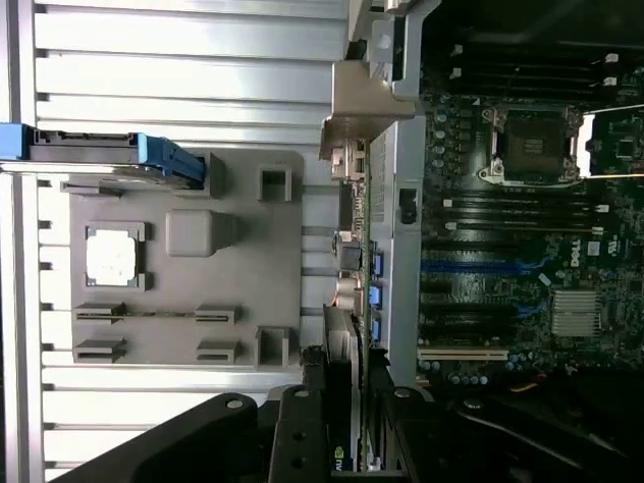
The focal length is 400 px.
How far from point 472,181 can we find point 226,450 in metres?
0.342

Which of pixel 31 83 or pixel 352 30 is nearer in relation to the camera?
pixel 352 30

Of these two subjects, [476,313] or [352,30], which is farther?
[476,313]

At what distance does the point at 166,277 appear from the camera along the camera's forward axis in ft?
1.244

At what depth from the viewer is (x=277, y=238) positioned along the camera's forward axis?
38.2 cm

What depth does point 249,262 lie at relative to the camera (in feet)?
1.253

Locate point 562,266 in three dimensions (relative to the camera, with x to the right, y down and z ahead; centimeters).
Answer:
(23.2, 2.4, 38.3)

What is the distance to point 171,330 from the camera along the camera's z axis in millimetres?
381

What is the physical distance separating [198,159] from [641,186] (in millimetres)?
411

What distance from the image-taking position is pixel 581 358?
38.9 cm

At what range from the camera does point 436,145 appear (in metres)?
0.371

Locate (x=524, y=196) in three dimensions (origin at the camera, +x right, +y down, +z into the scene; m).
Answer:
(0.191, -0.043, 0.377)

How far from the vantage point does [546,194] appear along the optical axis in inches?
14.86

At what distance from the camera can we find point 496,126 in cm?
37.1

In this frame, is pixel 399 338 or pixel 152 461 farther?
pixel 399 338

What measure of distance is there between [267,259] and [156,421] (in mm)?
194

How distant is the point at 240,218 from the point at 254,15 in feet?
0.621
